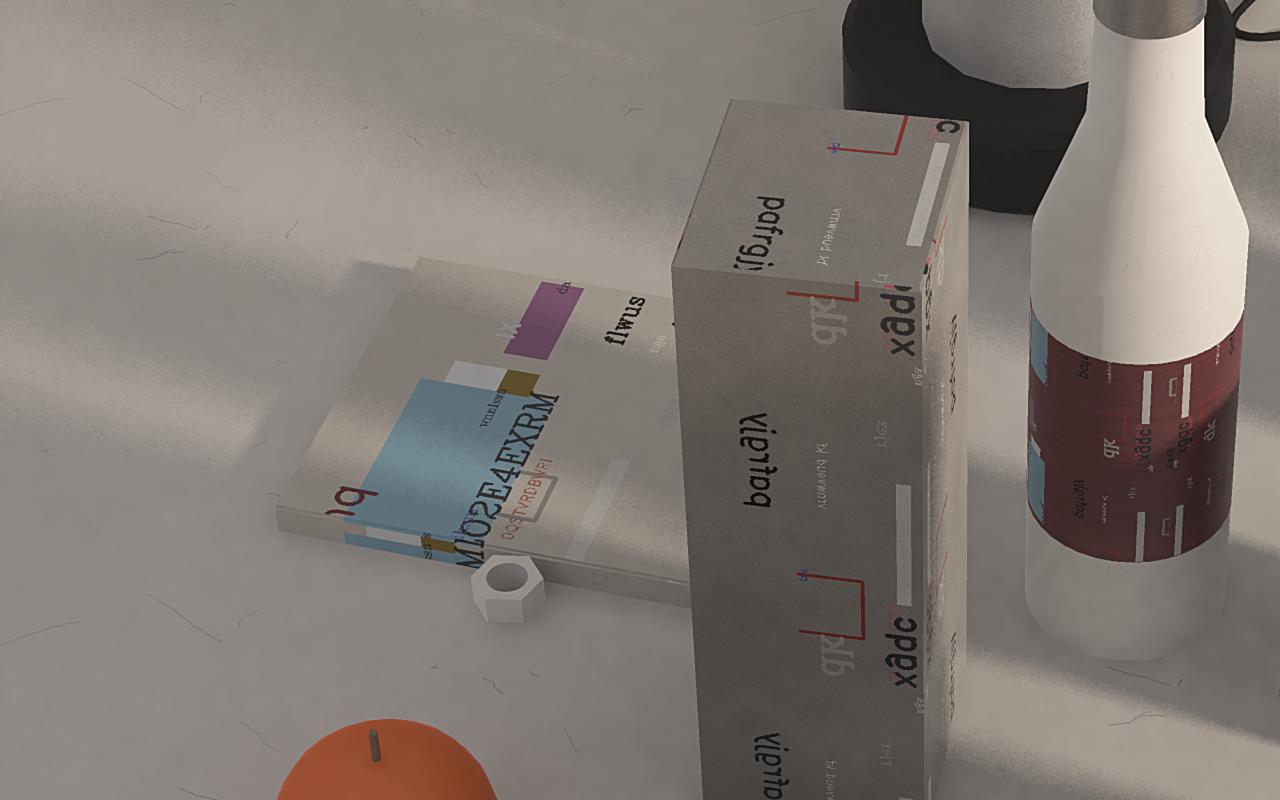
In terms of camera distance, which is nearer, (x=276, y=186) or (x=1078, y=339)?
(x=1078, y=339)

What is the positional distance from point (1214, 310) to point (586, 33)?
0.396 m

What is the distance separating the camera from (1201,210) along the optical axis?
1029 mm

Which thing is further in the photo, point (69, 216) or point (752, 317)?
point (69, 216)

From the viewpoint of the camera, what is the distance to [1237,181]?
1.295m

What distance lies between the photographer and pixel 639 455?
3.902 ft

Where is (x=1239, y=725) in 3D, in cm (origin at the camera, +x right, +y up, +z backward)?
(17.4, -9.4, -110.2)

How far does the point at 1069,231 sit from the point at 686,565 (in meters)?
0.180

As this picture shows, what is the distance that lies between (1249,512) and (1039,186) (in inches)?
6.23

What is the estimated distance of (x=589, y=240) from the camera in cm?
128.9

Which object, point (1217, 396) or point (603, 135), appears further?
point (603, 135)

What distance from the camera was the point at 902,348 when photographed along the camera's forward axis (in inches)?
37.57

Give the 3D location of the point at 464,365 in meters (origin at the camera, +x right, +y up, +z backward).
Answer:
(-0.057, 0.011, -1.227)

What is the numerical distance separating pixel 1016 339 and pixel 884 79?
0.364 ft

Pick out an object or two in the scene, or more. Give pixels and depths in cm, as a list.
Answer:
- box (826,450): 98.3 cm

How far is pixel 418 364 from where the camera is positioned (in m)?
1.228

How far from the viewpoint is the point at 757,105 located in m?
1.002

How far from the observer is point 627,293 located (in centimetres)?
125.0
